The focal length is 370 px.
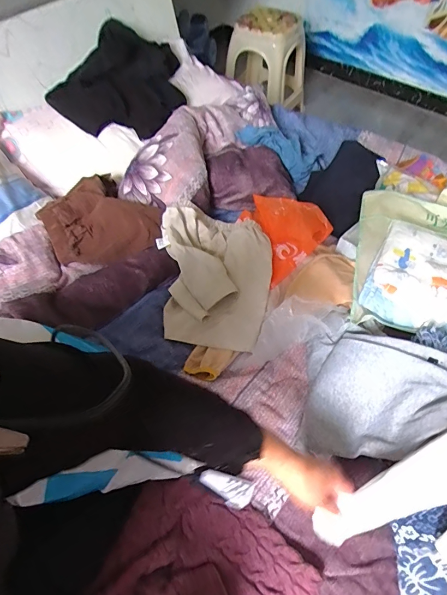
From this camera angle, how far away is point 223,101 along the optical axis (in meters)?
1.19

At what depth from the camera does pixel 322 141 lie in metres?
1.12

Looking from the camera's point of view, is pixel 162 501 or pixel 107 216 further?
pixel 107 216

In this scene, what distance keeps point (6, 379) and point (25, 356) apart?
0.02m

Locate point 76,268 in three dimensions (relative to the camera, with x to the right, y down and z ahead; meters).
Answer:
(-0.315, -0.061, 0.811)

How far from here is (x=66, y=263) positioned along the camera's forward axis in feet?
2.68

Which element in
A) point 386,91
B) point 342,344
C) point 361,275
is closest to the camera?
point 342,344

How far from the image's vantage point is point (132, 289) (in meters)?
0.80

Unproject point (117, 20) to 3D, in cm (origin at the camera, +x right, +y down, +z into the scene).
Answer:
(-34.2, -88.8, 124.2)

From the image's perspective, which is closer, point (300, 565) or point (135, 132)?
point (300, 565)

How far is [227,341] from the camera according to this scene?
74.6 cm

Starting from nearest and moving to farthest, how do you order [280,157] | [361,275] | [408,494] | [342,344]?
1. [408,494]
2. [342,344]
3. [361,275]
4. [280,157]

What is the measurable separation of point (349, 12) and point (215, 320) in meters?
2.27

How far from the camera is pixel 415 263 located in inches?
29.85

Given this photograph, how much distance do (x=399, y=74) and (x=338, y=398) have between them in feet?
7.48

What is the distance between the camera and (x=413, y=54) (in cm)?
208.0

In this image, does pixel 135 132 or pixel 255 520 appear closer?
pixel 255 520

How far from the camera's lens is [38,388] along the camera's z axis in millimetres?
297

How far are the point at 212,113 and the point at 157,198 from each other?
0.38 metres

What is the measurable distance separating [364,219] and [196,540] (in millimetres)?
696

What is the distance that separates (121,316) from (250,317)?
26.9 cm

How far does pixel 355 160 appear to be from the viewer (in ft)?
3.14

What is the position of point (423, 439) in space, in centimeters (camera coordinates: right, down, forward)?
(29.1, 20.8, 53.5)
